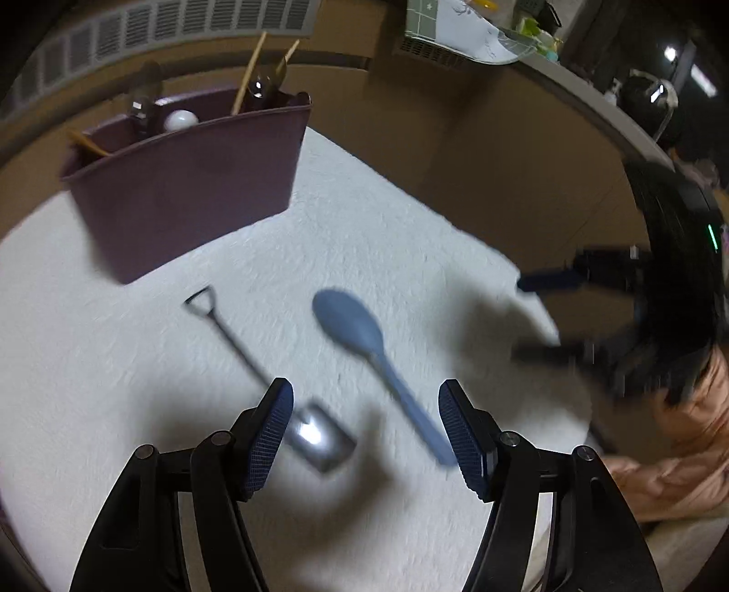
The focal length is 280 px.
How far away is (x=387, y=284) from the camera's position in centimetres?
24.6

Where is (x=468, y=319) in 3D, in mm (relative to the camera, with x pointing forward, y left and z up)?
(249, -96, -10)

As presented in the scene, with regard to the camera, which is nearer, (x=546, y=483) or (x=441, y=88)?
(x=546, y=483)

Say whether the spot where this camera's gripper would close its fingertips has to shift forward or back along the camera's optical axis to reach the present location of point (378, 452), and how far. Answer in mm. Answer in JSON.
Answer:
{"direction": "forward", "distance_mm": 35}

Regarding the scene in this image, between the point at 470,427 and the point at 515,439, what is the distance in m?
0.016

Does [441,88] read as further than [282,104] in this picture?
Yes

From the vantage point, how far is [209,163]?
0.502ft

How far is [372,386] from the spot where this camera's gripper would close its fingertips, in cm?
6.4

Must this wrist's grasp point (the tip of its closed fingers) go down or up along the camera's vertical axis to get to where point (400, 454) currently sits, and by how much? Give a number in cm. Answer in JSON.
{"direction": "down", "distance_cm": 6.3}

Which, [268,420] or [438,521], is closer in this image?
[268,420]

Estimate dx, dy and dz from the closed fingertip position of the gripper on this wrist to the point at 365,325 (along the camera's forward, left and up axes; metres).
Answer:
(0.072, -0.001, 0.022)

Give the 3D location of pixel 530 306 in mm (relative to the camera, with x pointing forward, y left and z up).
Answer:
(287, -193, 2)

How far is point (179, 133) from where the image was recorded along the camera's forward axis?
119 mm

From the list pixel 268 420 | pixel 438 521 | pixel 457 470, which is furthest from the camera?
pixel 457 470

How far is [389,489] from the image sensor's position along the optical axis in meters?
0.153

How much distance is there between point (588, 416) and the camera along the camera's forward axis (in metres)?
0.224

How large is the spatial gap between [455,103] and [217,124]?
0.804 metres

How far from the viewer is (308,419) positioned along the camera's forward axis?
6.59 inches

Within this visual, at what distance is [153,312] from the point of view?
0.172 metres

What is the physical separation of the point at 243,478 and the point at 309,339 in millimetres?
139

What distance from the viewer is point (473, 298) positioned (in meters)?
0.265

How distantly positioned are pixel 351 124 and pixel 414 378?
0.539m

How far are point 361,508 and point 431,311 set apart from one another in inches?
6.62

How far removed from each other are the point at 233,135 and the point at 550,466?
238 mm

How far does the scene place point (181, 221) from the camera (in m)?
0.172

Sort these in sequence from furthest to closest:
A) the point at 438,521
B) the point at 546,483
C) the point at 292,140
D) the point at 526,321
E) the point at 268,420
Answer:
1. the point at 526,321
2. the point at 292,140
3. the point at 438,521
4. the point at 268,420
5. the point at 546,483

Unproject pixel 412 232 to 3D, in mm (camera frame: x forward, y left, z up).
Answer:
(296, -51, 83)
